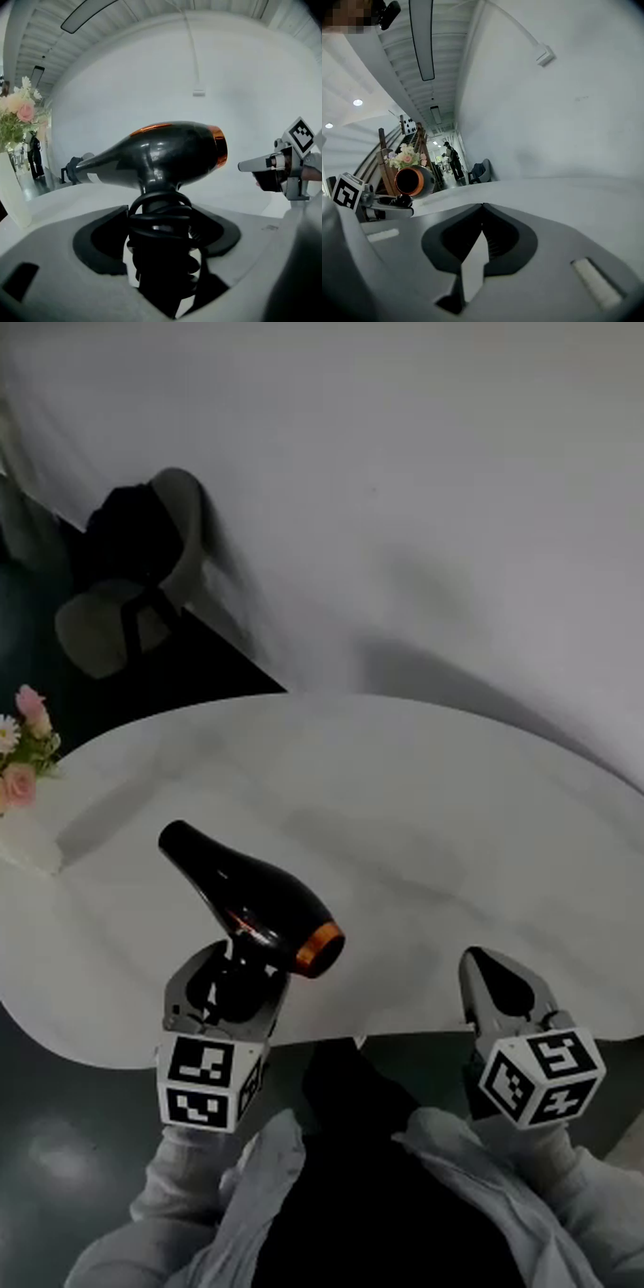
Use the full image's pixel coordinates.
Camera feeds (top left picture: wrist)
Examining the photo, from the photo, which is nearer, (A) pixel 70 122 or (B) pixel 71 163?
(B) pixel 71 163

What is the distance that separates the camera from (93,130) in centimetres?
92.7

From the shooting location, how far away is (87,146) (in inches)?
39.58

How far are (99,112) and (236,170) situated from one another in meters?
1.403

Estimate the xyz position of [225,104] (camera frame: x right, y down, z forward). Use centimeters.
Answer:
(45.6, -39.8, 54.8)

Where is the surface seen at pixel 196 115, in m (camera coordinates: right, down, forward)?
(0.257, -0.324, 0.625)

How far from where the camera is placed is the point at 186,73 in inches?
22.26

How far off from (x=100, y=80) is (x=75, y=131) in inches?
31.17

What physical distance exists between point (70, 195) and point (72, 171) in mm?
945

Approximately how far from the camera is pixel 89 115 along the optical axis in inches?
35.66

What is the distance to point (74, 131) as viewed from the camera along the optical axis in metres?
1.049

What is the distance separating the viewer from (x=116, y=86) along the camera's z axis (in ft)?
2.408

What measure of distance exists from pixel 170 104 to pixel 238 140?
56.0cm

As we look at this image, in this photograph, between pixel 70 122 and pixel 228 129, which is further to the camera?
pixel 70 122

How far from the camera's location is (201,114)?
24.17 inches

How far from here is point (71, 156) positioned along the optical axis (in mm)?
1189

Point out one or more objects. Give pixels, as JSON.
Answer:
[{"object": "coiled handle", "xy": [162, 242]}]

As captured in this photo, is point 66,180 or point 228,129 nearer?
point 228,129
